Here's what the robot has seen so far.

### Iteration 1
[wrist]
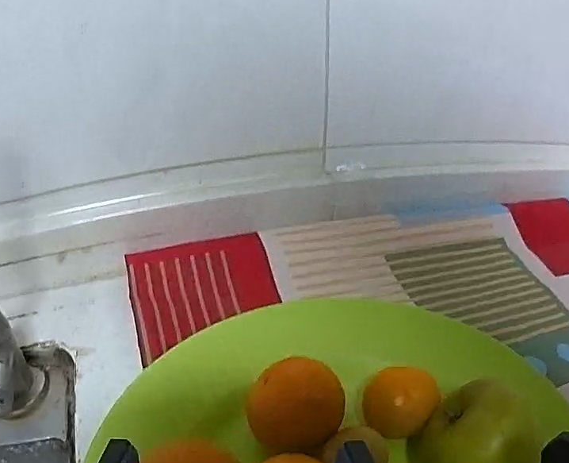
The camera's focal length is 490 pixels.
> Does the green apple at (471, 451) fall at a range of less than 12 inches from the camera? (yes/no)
yes
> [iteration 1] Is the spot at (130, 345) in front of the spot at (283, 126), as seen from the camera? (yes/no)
yes

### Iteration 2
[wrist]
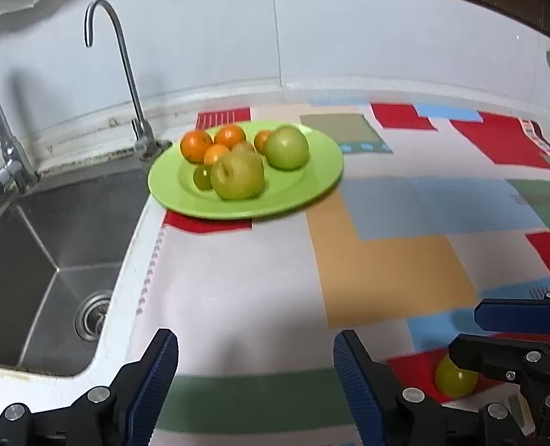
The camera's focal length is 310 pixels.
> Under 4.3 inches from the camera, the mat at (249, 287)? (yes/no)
no
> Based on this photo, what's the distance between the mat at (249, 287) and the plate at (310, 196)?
4.1 inches
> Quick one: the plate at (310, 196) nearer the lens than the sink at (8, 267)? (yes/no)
yes

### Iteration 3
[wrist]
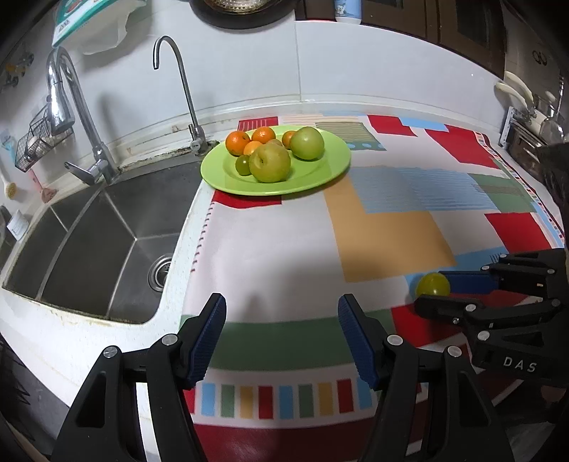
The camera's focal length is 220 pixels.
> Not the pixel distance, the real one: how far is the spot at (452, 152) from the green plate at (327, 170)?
13.1 inches
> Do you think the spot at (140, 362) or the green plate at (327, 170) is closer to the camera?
the spot at (140, 362)
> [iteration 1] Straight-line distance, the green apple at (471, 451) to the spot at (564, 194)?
13.6 inches
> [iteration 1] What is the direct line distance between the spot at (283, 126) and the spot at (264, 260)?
3.5 inches
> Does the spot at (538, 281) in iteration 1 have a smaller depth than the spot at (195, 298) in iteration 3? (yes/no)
no
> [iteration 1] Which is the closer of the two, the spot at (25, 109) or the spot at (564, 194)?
the spot at (25, 109)
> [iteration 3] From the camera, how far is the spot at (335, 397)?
4.6 inches
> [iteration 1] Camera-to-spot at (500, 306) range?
11.3 inches
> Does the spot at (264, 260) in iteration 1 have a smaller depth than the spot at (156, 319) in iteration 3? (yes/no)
no
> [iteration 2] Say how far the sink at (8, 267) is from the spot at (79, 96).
13.4 inches
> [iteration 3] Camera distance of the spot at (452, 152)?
13.0 inches
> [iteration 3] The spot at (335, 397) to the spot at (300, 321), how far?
2.5 inches
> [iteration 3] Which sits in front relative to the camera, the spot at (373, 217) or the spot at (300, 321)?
the spot at (300, 321)
